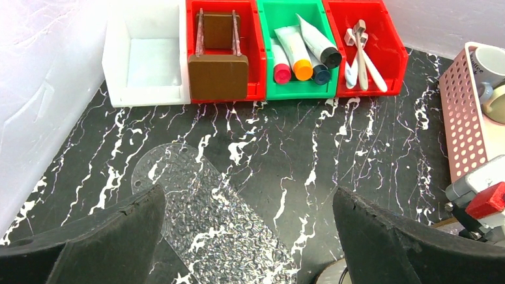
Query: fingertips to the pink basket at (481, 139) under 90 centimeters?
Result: yes
